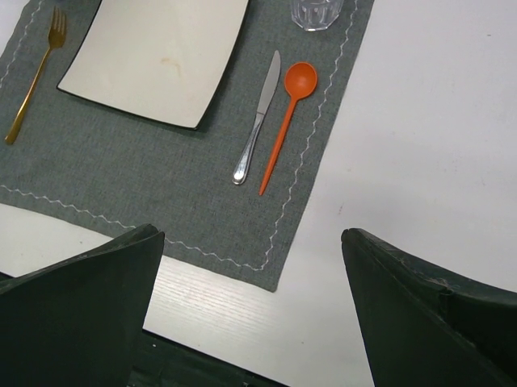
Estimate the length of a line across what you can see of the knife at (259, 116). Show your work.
True size ≈ 18.3 cm
Edges: (236, 184), (280, 54)
Size in pixels = √((280 - 236)² + (184 - 54)²) = 137 px
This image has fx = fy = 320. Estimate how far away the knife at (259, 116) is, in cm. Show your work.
Depth = focal length × true size / size in pixels = 320 × 18.3 / 137 = 42.7 cm
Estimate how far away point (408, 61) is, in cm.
40.4
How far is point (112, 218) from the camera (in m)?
0.409
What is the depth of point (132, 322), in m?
0.114
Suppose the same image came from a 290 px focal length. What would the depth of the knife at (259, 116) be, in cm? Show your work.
Depth = focal length × true size / size in pixels = 290 × 18.3 / 137 = 38.7 cm
